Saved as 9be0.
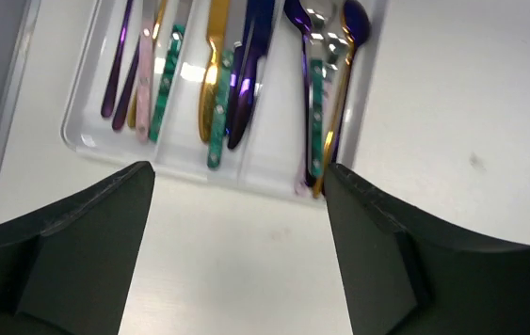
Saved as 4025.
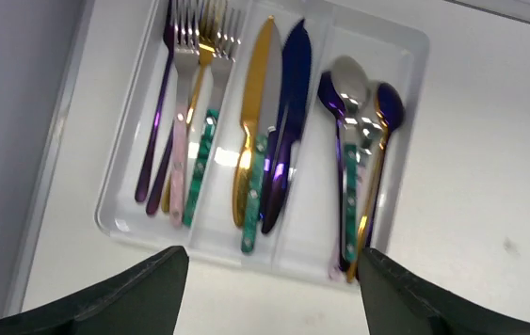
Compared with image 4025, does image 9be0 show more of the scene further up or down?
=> down
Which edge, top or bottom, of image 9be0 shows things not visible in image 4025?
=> bottom
